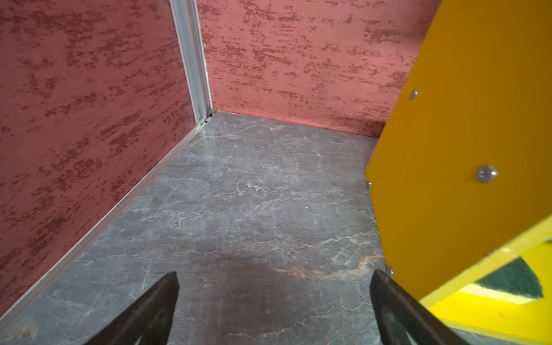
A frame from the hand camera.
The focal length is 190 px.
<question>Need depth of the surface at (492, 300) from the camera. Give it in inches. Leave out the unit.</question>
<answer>7.4</answer>
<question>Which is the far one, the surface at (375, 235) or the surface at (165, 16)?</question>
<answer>surface at (165, 16)</answer>
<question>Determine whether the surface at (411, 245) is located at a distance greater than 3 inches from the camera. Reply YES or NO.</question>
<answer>YES</answer>
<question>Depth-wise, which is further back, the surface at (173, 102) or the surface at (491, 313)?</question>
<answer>surface at (173, 102)</answer>
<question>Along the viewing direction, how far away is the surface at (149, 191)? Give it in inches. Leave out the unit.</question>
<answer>10.9</answer>
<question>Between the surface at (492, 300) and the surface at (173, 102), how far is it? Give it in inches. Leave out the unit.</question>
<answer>21.2</answer>
